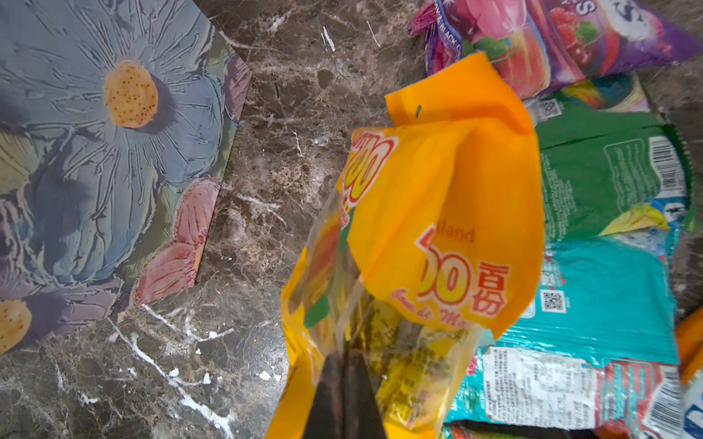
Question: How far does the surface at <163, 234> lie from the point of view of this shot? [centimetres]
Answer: Around 22.2 centimetres

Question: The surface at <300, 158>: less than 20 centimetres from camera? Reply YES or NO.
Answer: NO

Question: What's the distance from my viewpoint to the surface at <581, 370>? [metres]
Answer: Around 0.169 metres

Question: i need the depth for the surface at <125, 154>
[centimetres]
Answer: Around 16.9 centimetres

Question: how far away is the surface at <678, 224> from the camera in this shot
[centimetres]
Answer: Around 17.5 centimetres

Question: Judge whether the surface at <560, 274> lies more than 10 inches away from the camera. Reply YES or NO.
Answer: NO

